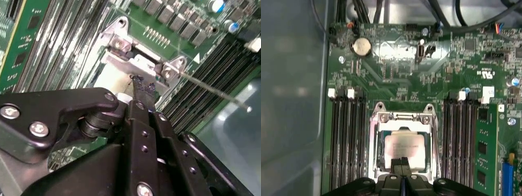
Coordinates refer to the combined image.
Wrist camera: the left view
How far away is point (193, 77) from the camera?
17.6cm

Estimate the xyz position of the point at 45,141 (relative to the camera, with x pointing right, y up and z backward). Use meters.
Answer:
(-0.028, -0.014, -0.066)

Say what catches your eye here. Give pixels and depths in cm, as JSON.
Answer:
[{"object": "thin locking lever", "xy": [211, 89], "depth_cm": 18.1}]

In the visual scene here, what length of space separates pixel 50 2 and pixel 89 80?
6.3 cm

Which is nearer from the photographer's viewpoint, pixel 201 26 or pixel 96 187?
pixel 96 187

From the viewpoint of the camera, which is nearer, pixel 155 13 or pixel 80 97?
pixel 80 97

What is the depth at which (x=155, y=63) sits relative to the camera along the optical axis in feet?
0.544

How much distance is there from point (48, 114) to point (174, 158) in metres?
0.055

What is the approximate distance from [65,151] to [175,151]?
0.156 meters

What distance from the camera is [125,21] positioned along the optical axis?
0.150 meters

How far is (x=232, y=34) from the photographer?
0.156 metres

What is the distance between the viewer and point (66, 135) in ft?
0.320

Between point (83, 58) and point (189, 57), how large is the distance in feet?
0.275

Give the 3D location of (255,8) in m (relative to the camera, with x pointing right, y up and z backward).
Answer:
(0.088, 0.063, -0.151)

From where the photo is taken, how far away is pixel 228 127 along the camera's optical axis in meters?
0.184

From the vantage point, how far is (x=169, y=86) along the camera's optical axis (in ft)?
0.575

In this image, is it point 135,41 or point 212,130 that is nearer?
point 135,41

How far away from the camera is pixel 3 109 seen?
0.222ft
